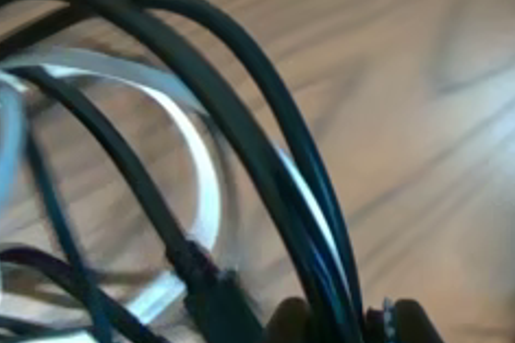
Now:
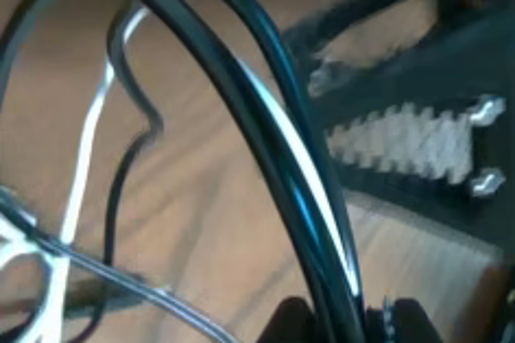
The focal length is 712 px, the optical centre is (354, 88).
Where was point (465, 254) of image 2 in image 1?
out of view
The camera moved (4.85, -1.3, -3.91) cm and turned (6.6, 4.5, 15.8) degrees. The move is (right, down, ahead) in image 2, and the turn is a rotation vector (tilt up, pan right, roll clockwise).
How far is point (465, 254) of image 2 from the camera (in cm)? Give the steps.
In image 1: out of view, so can't triangulate
Estimated depth ≈ 47.7 cm
